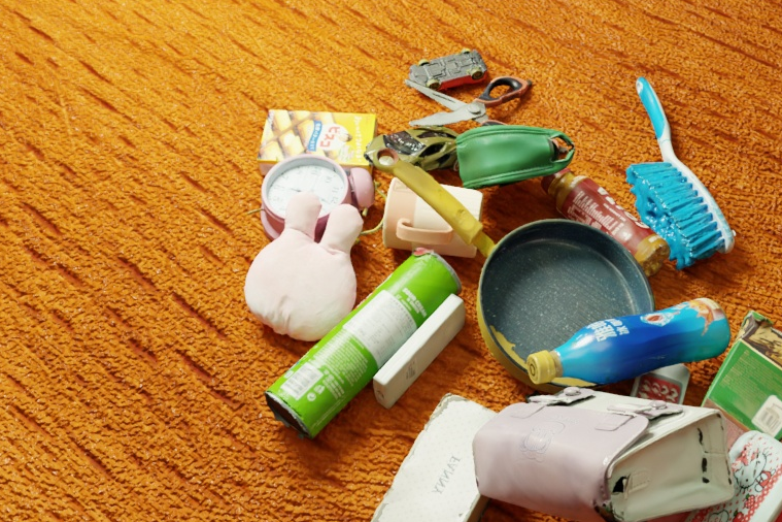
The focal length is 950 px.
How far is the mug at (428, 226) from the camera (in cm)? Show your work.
Edges: (384, 206), (479, 218)
Physical size across the view ~ 11.0 cm
Size in the image = sqrt((479 - 384)**2 + (218 - 206)**2) = 96 px
Distance from the camera = focal length * physical size / size in the image = 950 * 11.0 / 96 = 108.9 cm
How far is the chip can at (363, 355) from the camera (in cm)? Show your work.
Edges: (282, 421), (446, 261)
Physical size across the view ~ 24.3 cm
Size in the image = sqrt((446 - 282)**2 + (421 - 261)**2) = 229 px
Distance from the camera = focal length * physical size / size in the image = 950 * 24.3 / 229 = 100.8 cm
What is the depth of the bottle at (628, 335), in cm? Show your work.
Edges: (526, 371), (727, 321)
Physical size across the view ~ 21.1 cm
Size in the image = sqrt((727 - 526)**2 + (371 - 321)**2) = 207 px
Distance from the camera = focal length * physical size / size in the image = 950 * 21.1 / 207 = 96.8 cm
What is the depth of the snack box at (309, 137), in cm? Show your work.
Edges: (260, 137), (373, 137)
Physical size across the view ~ 14.2 cm
Size in the image = 373 - 260 = 113 px
Distance from the camera = focal length * physical size / size in the image = 950 * 14.2 / 113 = 119.4 cm
